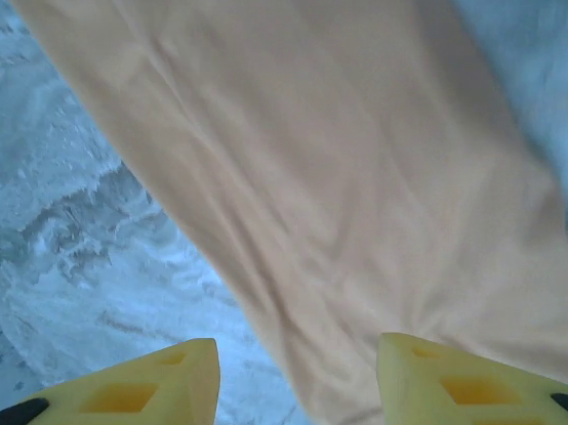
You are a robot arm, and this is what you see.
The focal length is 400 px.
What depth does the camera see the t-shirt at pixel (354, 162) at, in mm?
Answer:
About 180mm
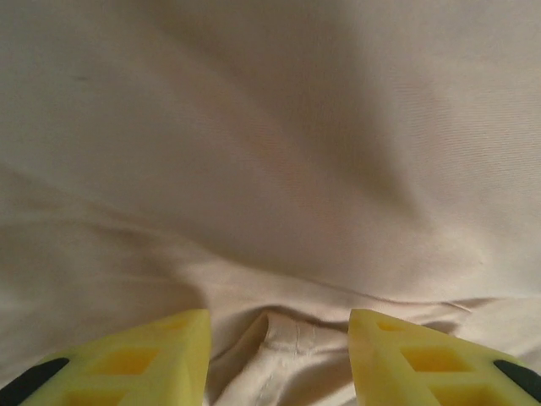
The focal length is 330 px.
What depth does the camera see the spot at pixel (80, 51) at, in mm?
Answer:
About 65mm
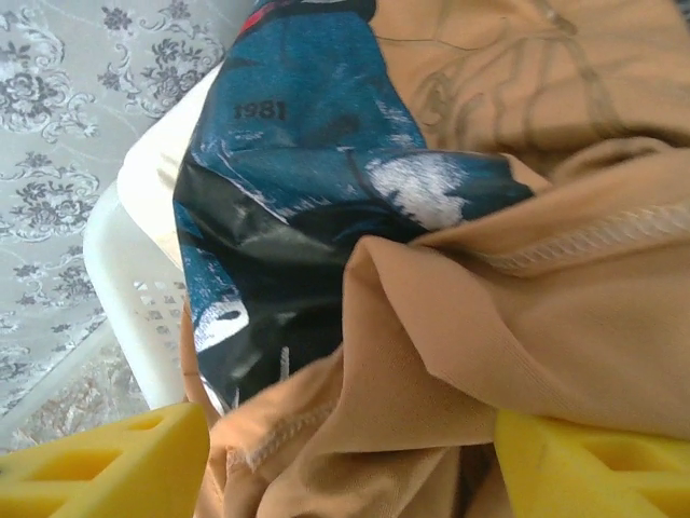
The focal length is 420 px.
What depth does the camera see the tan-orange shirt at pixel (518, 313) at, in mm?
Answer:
About 86mm
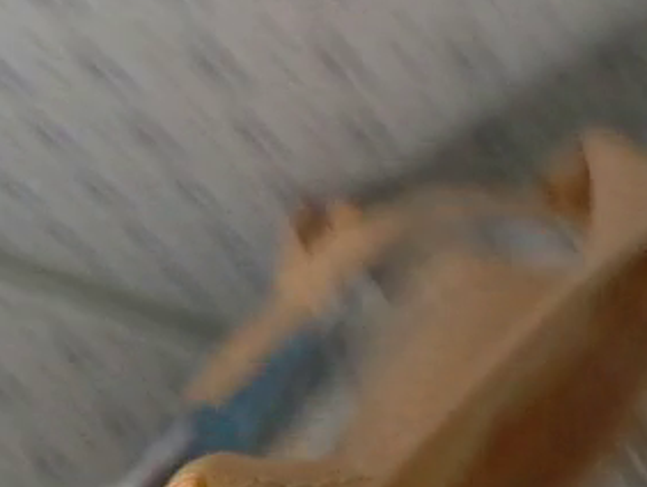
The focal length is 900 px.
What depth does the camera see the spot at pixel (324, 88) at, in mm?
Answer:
About 624mm
